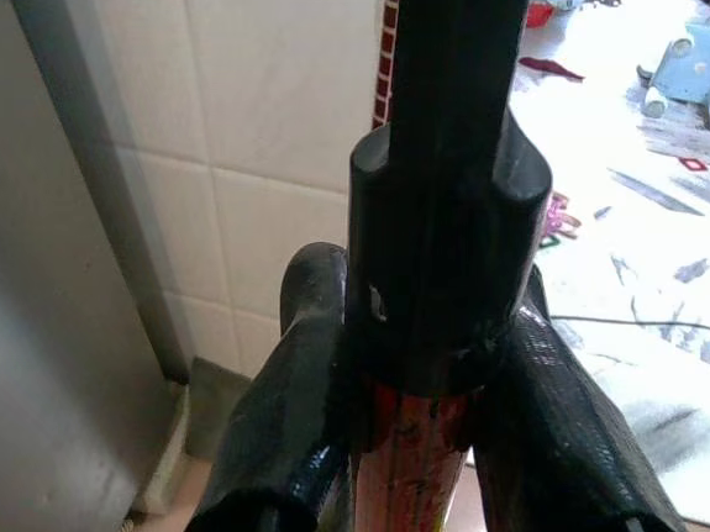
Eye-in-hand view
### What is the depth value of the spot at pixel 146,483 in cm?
74 cm

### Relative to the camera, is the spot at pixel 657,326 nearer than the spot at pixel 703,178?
yes

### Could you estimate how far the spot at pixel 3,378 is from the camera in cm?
45 cm

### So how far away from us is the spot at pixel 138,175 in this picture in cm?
62 cm

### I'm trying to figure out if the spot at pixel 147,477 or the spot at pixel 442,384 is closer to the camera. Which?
the spot at pixel 442,384

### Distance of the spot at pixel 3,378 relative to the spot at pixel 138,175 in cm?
27 cm

